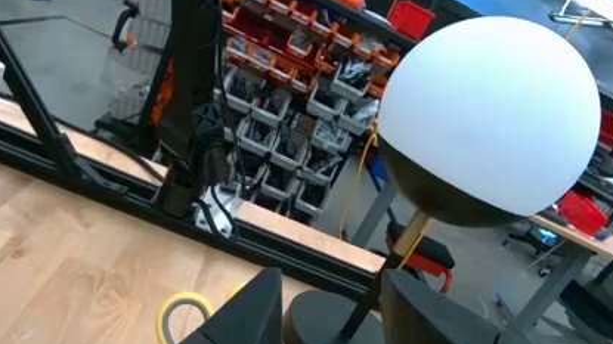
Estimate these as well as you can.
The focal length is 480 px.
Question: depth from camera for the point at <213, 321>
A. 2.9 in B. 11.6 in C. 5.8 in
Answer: A

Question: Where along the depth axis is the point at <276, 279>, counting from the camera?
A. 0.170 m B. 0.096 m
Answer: B

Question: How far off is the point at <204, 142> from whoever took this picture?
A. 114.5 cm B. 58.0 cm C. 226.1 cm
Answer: B

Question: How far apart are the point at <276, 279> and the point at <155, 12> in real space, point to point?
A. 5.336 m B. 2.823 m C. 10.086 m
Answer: B

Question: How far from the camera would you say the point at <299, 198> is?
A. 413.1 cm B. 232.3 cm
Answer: B

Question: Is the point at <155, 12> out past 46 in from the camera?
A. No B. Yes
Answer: B

